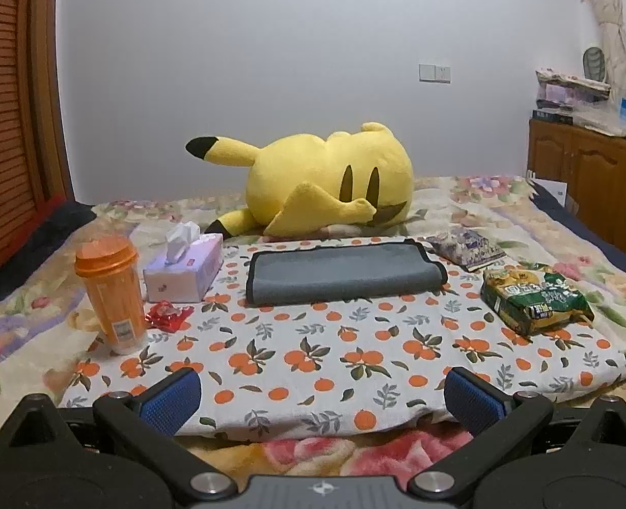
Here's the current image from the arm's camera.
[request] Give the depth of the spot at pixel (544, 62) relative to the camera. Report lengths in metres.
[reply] 1.688 metres
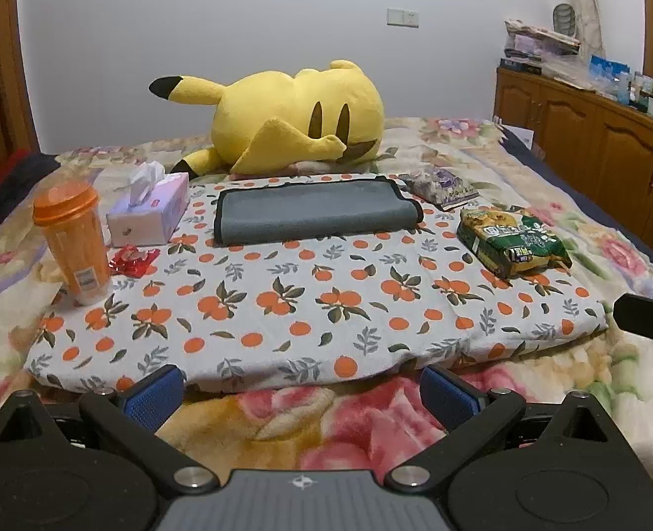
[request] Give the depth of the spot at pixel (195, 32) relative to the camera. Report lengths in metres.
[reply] 1.433 metres
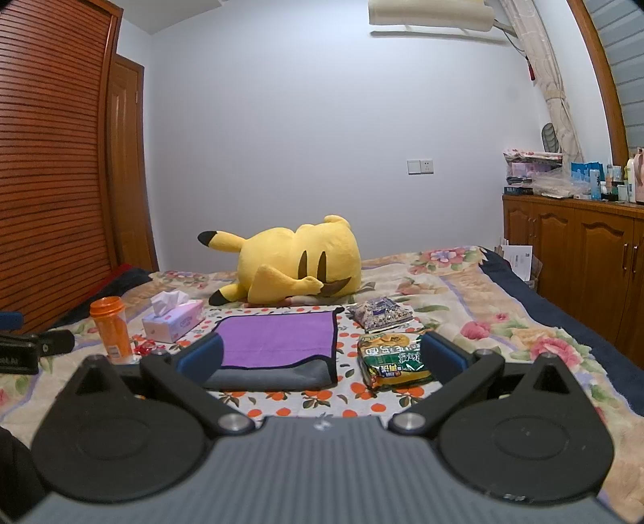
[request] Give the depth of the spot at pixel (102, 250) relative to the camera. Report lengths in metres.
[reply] 0.977 metres
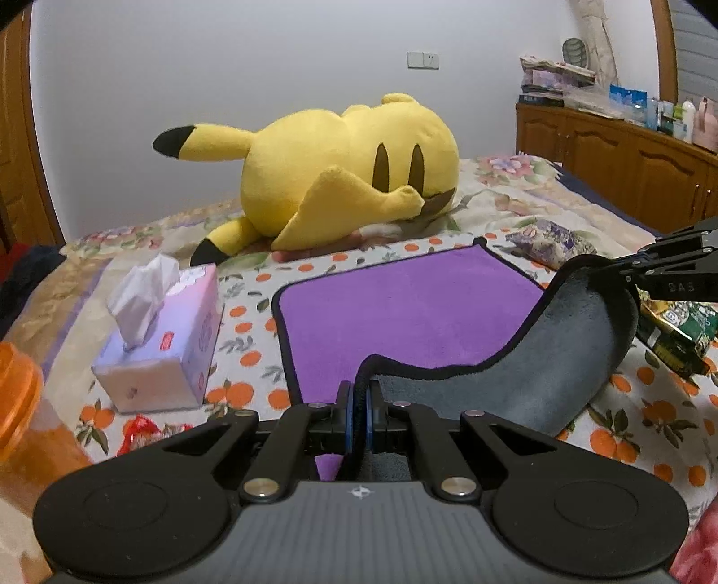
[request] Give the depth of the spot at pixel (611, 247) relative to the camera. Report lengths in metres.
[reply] 0.481 metres
